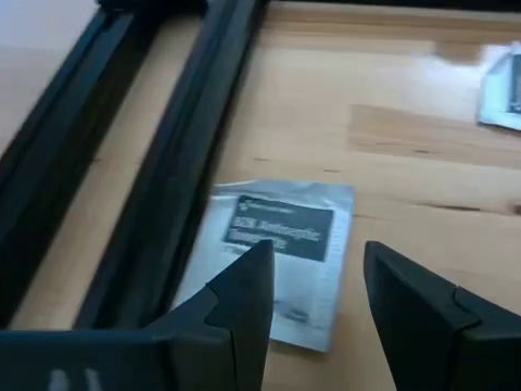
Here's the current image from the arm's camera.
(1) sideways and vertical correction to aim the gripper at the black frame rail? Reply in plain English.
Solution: Roughly 57mm left and 15mm up.
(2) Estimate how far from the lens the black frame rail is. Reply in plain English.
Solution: 131mm from the camera.
